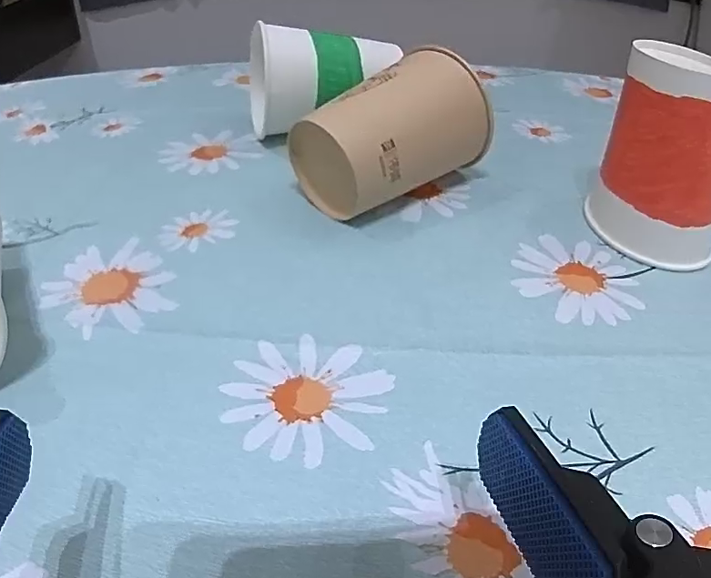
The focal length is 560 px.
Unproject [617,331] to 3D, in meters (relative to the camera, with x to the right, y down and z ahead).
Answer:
(0.105, 0.018, 0.204)

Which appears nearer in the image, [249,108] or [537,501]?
[537,501]

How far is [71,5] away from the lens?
3.061 ft

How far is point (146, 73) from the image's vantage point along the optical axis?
488mm

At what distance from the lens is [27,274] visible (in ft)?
0.753

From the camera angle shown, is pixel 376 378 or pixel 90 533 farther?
pixel 376 378

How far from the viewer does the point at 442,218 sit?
267 millimetres

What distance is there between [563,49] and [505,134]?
73.1 cm

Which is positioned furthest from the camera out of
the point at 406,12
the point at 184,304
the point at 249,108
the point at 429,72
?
the point at 406,12

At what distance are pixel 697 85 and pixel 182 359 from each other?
0.237m

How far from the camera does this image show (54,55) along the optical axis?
0.904 m

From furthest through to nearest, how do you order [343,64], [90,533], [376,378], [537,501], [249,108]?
[249,108] → [343,64] → [376,378] → [90,533] → [537,501]

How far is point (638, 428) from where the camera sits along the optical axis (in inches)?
6.60

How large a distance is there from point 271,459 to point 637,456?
4.58 inches

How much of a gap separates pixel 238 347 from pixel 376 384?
5.1 centimetres

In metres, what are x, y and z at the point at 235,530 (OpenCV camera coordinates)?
(-0.030, 0.066, 0.140)

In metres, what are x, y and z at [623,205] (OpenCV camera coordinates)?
(0.128, -0.037, 0.241)

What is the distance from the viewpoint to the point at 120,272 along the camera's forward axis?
0.232 metres

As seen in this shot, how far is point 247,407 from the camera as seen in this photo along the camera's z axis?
17.5 centimetres

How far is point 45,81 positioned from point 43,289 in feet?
1.318

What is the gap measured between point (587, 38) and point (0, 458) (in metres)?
1.088

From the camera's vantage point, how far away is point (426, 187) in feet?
0.962

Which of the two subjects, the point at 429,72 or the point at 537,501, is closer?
the point at 537,501
